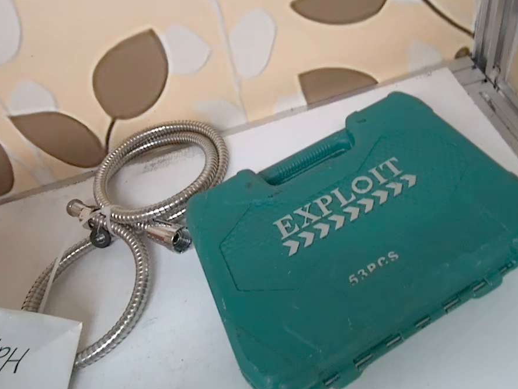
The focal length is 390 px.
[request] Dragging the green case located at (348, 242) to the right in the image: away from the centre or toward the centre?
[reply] Away from the centre
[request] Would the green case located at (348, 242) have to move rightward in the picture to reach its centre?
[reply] No
